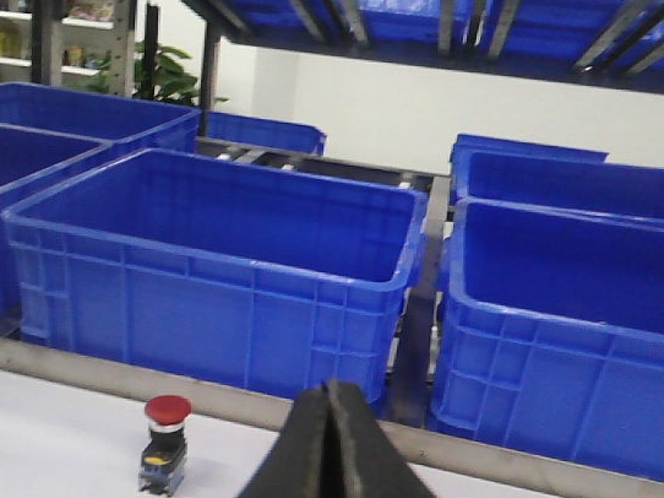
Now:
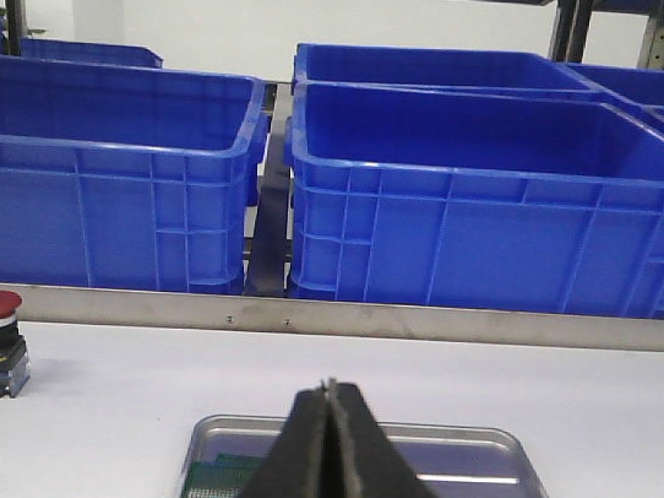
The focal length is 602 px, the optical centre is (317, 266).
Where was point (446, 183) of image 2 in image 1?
[607, 342]
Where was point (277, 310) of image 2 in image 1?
[414, 440]
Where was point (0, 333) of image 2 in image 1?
[169, 436]
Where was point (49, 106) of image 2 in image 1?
[231, 202]
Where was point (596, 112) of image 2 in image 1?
out of view
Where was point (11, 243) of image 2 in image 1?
[187, 338]
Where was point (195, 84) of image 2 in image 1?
[360, 194]
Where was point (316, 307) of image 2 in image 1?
[454, 442]
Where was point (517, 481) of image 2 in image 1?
out of view
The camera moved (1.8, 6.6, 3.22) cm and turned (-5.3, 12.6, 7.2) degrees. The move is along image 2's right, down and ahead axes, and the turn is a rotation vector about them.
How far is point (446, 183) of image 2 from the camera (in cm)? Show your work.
In image 1: (607, 342)
Lens distortion: small
Corrected for the turn = (607, 342) rotated by (5.3, -12.6, -7.2) degrees = (460, 256)
Shift in y = 256 − 183 = 73 px
Pixels from centre = 256 − 266 = -10 px
Depth = (focal length × move down − pixels from centre × move ahead) / shift = (602 × 6.6 − (-10) × 3.22) / 73 = (3973.2 − (-32.2)) / 73 = 4005.4 / 73 = 54.9 cm
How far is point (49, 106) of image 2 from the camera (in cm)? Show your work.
In image 1: (231, 202)
Lens distortion: small
Corrected for the turn = (231, 202) rotated by (5.3, -12.6, -7.2) degrees = (75, 160)
Shift in y = 160 − 106 = 54 px
Pixels from centre = 160 − 266 = -106 px
Depth = (focal length × move down − pixels from centre × move ahead) / shift = (602 × 6.6 − (-106) × 3.22) / 54 = (3973.2 − (-341.32)) / 54 = 4314.52 / 54 = 79.9 cm
